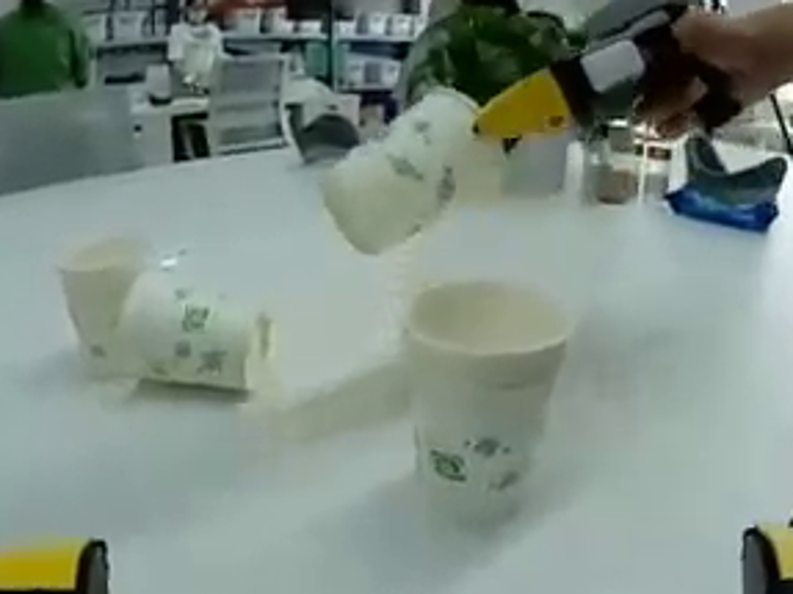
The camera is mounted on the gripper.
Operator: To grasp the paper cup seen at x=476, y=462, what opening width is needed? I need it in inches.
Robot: 2.3
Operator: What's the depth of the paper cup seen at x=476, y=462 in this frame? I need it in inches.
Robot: 9.5
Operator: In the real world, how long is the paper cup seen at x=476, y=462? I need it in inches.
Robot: 4.2
